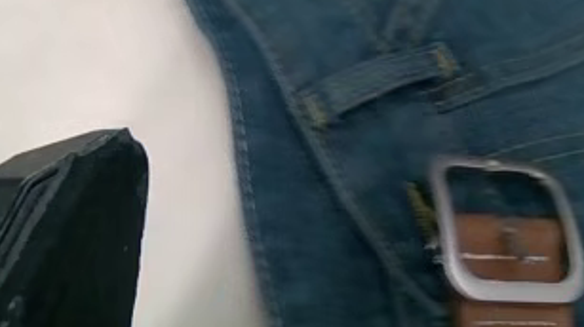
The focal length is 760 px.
Side to side, the width of the silver buckle is about 3.7 centimeters.
Measured from the camera, the silver buckle is 18.8 centimeters away.
